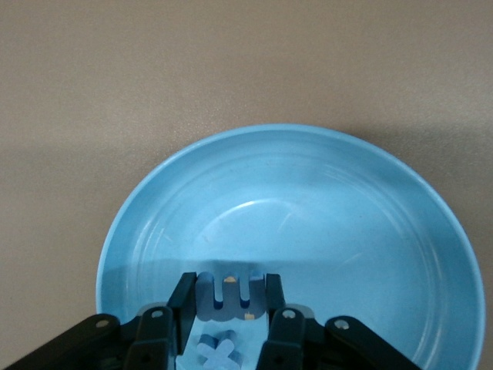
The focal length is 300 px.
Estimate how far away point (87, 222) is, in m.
0.19
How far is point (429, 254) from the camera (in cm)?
15.3
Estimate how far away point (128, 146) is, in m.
0.18
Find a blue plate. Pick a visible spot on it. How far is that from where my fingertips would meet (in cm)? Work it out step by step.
Where the fingertips would meet: at (230, 301), depth ≈ 16.4 cm
Blue plate: at (309, 204), depth ≈ 16.7 cm
Ahead = object depth - fingertip depth = 16.7 - 16.4 = 0.3 cm
Right of the fingertips ≈ 4.4 cm
Down from the fingertips ≈ -5.3 cm
Total distance = √(ahead² + right² + down²) = √(0.3² + 4.4² + (-5.3)²) = 6.9 cm
